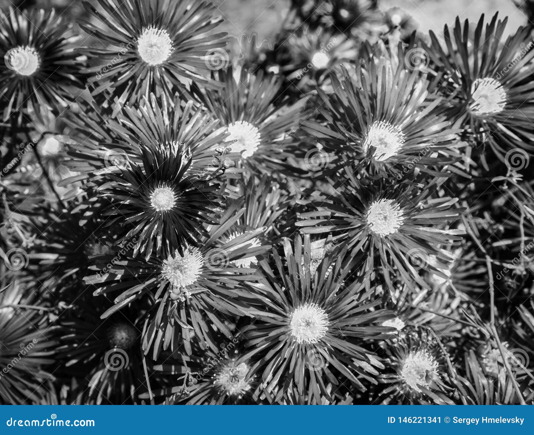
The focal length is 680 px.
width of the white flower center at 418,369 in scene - 12 millimeters
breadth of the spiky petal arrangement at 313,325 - 49 millimeters
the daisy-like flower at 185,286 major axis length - 47 millimeters
